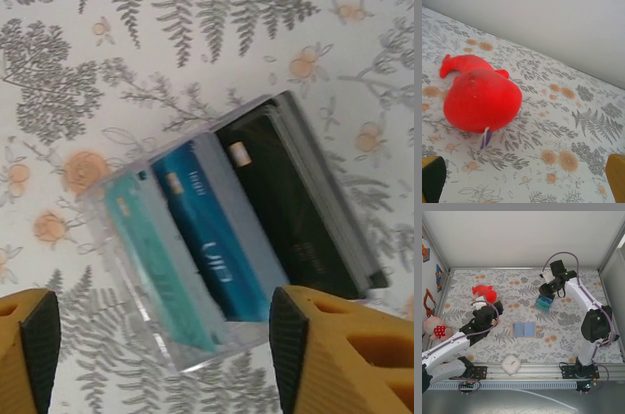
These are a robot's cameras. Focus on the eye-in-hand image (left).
Measured at the fingertips, my distance to the black card seen at 293,207 is 4.3 inches.
The hand-frame displacement from the fingertips to the rack seen at 140,318 is 0.5 inches left, 5.1 inches down and 4.6 inches forward.
